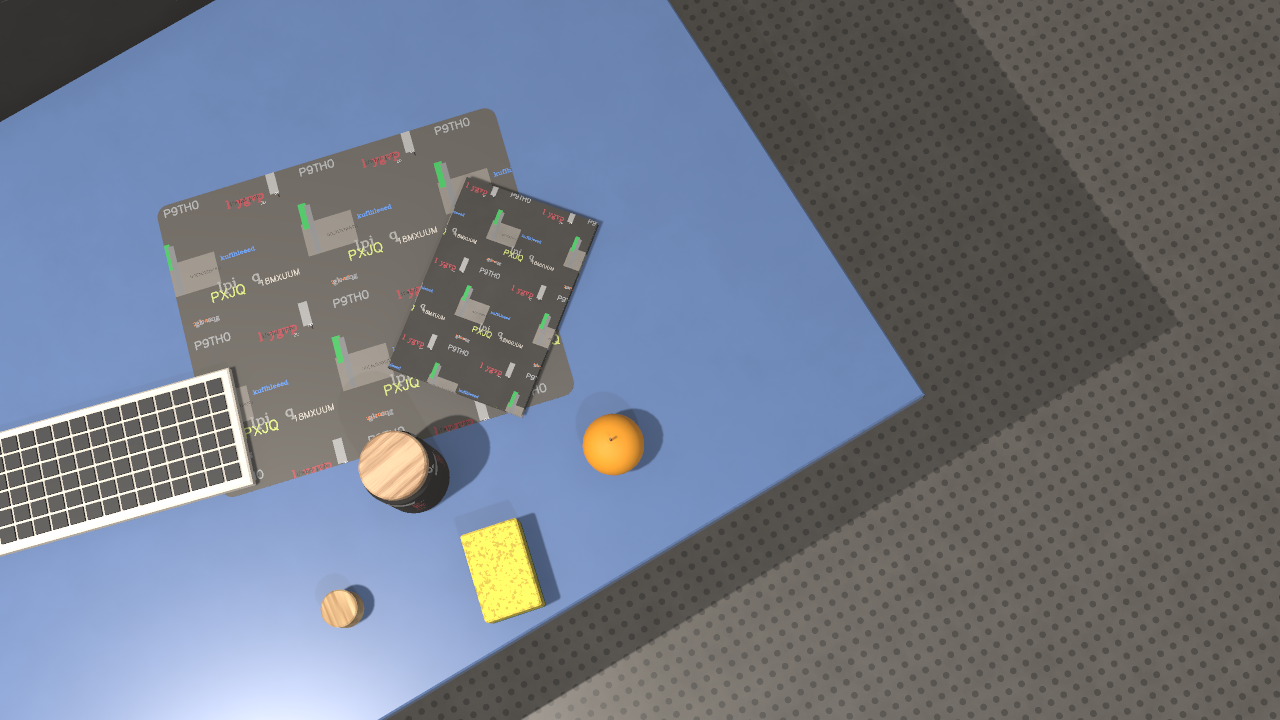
What's the depth to the book at pixel [493, 296]?
A: 1.6 meters
B: 1.0 meters
C: 0.6 meters
D: 2.5 meters
A
Quick one: depth of the keyboard at pixel [121, 461]?
A: 5.5 meters
B: 10.2 meters
C: 1.6 meters
D: 2.9 meters
C
What's the camera depth reading for the point at [503, 472]?
A: 0.4 meters
B: 0.2 meters
C: 1.5 meters
D: 0.8 meters
C
Let me know whether the sponge at pixel [502, 571] is farther from the camera than 2 meters.
A: No
B: Yes
A
depth from camera for the jar at pixel [404, 471]
A: 1.4 meters
B: 2.9 meters
C: 0.7 meters
A
